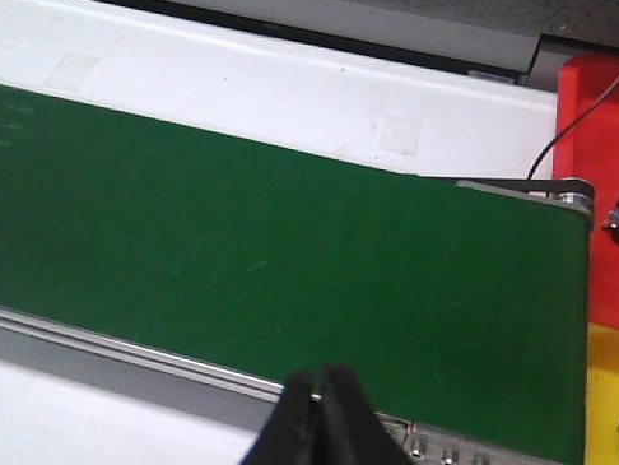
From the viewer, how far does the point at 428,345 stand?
0.992 feet

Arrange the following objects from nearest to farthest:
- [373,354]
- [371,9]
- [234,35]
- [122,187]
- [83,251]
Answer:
[373,354] < [83,251] < [122,187] < [371,9] < [234,35]

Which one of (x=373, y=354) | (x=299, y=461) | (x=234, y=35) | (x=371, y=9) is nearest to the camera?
(x=299, y=461)

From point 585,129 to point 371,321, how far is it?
0.29 metres

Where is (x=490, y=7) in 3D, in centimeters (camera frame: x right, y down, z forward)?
(13.5, -16.8, 47.4)

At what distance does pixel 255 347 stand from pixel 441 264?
0.11m

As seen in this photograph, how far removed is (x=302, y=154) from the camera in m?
0.38

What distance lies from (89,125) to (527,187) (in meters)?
0.27

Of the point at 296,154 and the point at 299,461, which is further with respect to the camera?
the point at 296,154

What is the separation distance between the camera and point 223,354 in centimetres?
29.7

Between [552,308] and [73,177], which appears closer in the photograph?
[552,308]

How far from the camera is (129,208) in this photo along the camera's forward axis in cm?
35.0

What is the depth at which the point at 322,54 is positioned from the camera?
1.804ft

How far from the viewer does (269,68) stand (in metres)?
0.54

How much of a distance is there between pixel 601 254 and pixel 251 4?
34.8 cm

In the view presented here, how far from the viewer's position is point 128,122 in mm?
389

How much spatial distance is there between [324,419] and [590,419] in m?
0.31

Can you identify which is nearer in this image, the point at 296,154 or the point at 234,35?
the point at 296,154

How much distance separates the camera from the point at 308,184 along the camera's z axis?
36.3 centimetres

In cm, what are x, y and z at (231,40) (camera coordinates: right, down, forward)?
(-6.9, -17.0, 56.1)

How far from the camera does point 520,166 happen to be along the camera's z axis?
1.557 ft

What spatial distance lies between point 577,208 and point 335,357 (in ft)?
0.56

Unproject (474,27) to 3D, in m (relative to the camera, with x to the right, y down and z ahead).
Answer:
(0.132, -0.163, 0.506)
